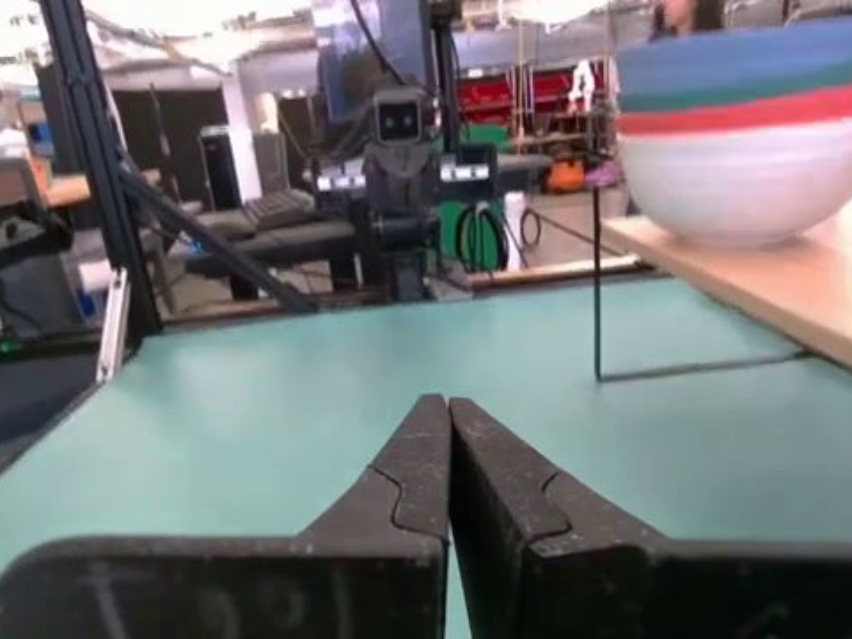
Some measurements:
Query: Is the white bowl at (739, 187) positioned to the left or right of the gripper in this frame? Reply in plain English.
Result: The white bowl at (739, 187) is positioned to the gripper's right.
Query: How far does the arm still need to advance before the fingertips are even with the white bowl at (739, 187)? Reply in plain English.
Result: Projected onto the approach axis, the distance from the fingertips to the white bowl at (739, 187) comes to 23.8 centimeters.
